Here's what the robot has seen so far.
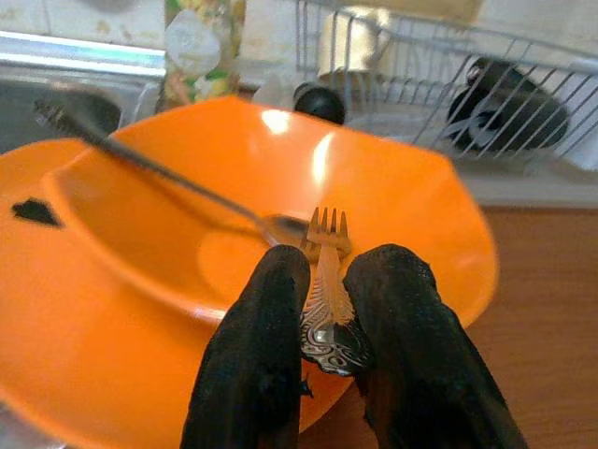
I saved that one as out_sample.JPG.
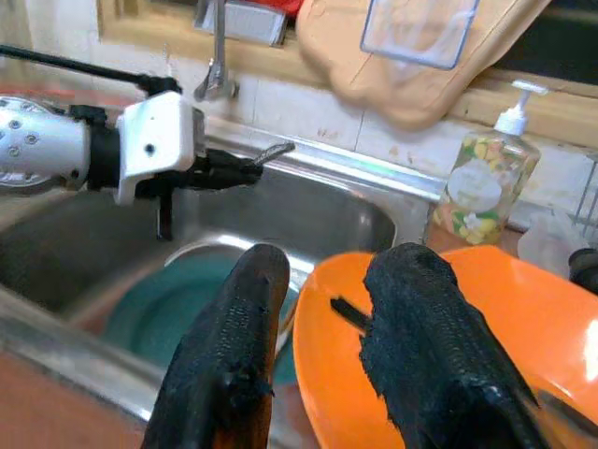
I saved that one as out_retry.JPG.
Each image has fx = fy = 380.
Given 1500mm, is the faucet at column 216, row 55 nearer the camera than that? yes
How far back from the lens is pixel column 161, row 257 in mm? 568mm
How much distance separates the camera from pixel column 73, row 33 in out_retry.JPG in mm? 755mm
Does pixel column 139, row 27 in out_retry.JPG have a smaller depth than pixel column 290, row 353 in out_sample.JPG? no
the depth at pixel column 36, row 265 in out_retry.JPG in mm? 404mm
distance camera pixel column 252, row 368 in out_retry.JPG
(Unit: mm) 60mm
